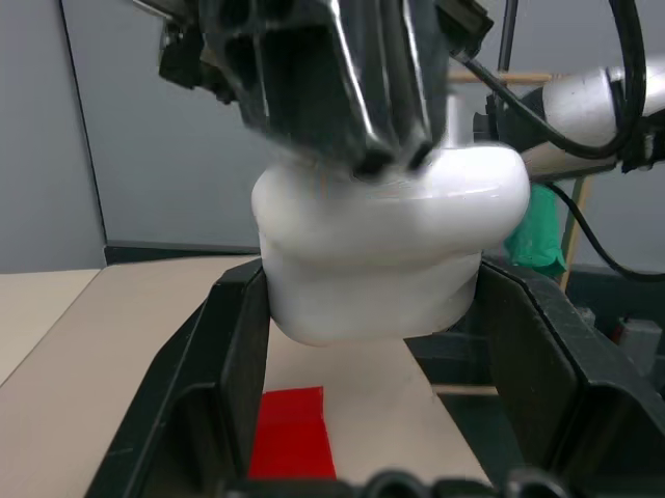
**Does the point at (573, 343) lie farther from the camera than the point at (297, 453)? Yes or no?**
No

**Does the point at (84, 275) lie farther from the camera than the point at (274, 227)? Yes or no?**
Yes

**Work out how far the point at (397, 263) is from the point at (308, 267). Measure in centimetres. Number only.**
1.7

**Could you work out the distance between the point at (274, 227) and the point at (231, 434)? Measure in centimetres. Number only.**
3.5

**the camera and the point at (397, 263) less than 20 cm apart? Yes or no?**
Yes

